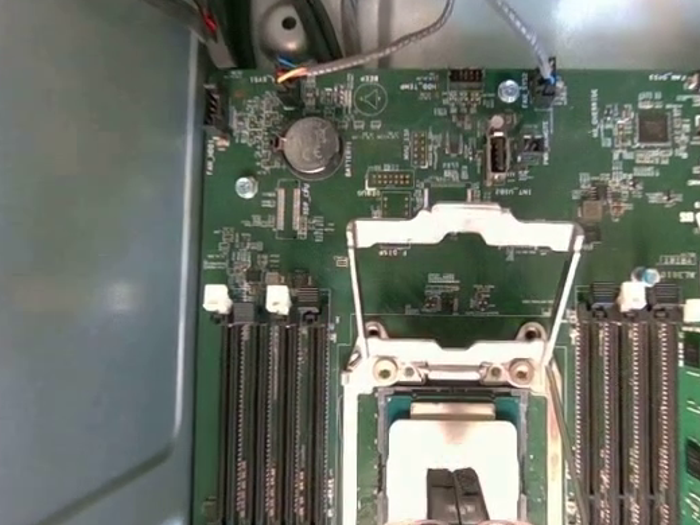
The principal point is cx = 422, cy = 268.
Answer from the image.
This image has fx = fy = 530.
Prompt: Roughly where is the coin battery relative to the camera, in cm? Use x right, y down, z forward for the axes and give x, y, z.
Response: -3.9, -4.3, 18.6

